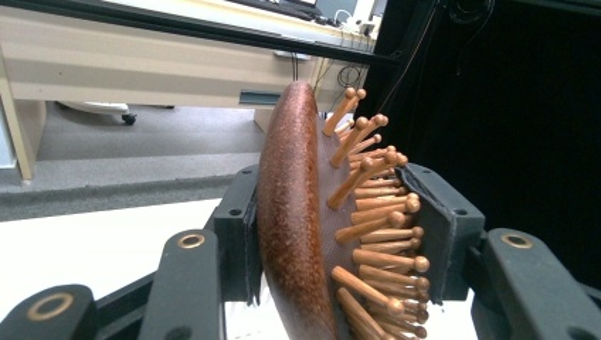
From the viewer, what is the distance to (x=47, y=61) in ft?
3.28

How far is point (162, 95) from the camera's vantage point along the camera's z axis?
123.6 cm

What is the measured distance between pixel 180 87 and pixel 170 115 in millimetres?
674

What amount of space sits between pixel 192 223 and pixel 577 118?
1.18m

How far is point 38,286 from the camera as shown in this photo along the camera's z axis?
0.791 feet

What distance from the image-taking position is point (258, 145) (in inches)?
72.09

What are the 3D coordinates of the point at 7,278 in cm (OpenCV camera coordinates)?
(-23.6, 8.7, 24.6)

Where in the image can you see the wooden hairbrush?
(311, 234)

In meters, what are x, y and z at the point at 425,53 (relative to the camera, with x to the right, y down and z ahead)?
(0.503, -0.472, 1.235)

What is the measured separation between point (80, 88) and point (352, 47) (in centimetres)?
114.9

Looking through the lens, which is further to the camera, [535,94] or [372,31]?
[372,31]

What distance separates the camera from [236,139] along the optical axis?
1.82 meters

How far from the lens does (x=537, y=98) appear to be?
1046 millimetres

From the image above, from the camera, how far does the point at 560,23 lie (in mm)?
959

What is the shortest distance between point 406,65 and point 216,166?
987 millimetres

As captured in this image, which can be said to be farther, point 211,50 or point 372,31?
point 372,31

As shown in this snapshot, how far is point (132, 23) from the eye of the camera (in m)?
0.78

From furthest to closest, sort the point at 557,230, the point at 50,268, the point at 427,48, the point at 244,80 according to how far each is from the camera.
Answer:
the point at 244,80
the point at 427,48
the point at 557,230
the point at 50,268
